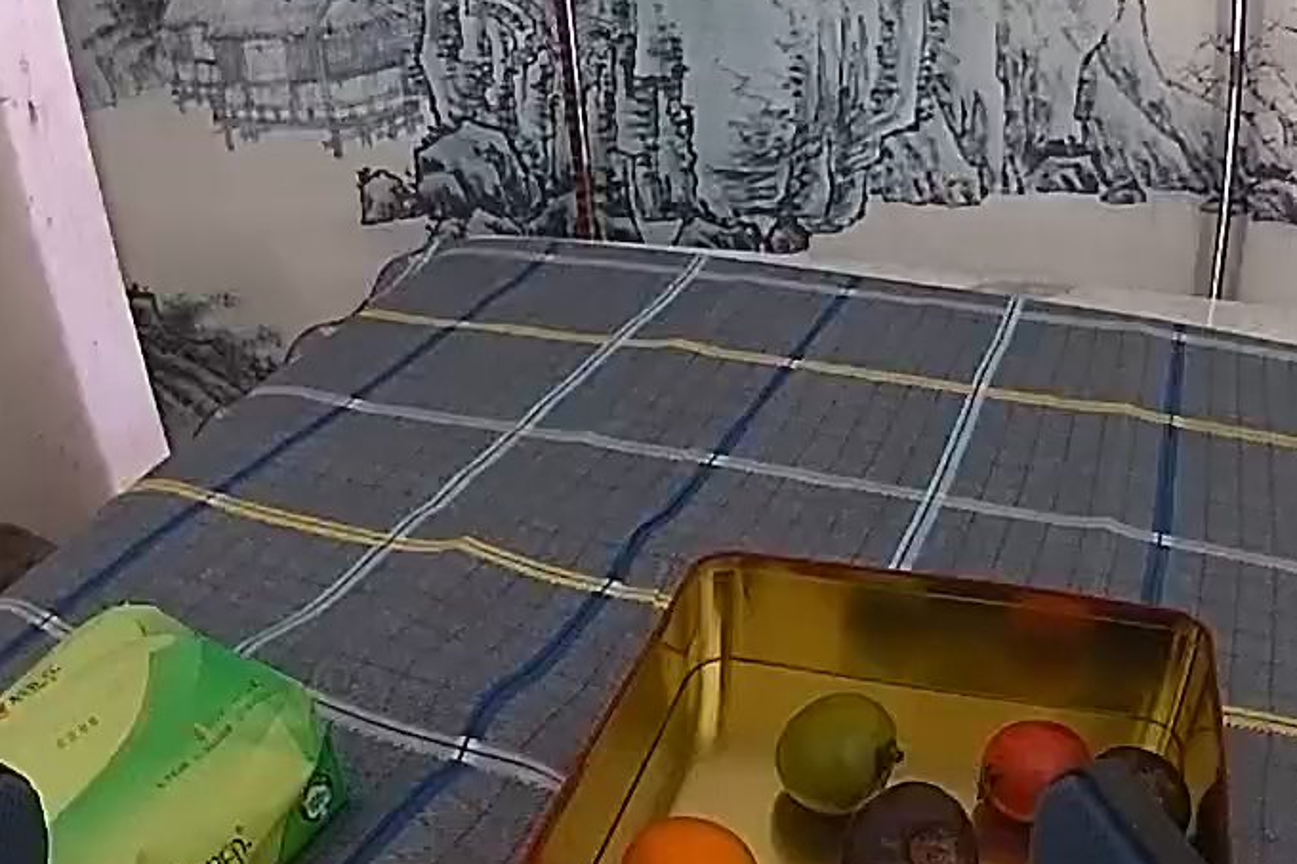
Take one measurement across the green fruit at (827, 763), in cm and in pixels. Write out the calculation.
True size ~ 3.8 cm
Endpoints: (794, 797), (883, 708)
Size in pixels = sqrt((883 - 794)**2 + (797 - 708)**2) = 126 px
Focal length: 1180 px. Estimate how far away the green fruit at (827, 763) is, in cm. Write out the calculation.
Depth = focal length * true size / size in pixels = 1180 * 3.8 / 126 = 35.6 cm
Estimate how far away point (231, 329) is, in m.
1.101
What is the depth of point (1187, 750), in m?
0.313
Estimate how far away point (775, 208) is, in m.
0.864
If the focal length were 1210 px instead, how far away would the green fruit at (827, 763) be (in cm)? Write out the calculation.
Depth = focal length * true size / size in pixels = 1210 * 3.8 / 126 = 36.5 cm
